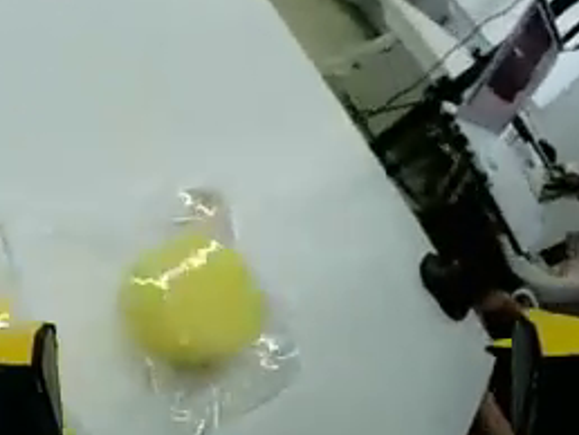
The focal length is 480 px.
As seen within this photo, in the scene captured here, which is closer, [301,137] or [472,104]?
[301,137]

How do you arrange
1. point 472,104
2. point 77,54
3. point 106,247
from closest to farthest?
point 106,247
point 77,54
point 472,104

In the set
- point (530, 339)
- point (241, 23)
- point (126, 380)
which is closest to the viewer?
point (530, 339)

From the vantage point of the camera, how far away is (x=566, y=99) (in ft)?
12.272

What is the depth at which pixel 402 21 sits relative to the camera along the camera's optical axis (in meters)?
1.870

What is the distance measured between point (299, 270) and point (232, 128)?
0.492 feet

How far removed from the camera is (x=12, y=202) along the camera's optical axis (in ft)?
0.789

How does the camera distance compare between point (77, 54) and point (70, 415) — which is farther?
point (77, 54)

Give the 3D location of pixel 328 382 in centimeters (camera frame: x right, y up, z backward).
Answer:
(3.0, -13.2, -36.0)

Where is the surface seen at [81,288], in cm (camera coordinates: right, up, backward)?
(-11.6, -4.5, -25.2)

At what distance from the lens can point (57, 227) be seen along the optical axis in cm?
25.8

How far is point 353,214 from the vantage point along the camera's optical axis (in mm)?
538

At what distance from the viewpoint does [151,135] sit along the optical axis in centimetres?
35.9

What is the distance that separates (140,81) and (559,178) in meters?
2.037

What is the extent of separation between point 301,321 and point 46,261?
20.5cm

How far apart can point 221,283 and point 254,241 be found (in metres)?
0.114

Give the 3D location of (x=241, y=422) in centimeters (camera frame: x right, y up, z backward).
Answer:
(-3.0, -13.3, -28.3)

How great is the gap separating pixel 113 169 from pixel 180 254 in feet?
0.306

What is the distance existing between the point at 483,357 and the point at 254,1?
2.028 ft

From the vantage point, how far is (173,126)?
0.386m

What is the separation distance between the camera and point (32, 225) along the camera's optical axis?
24.6cm

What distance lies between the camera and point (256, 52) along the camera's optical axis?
579mm

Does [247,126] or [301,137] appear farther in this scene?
[301,137]
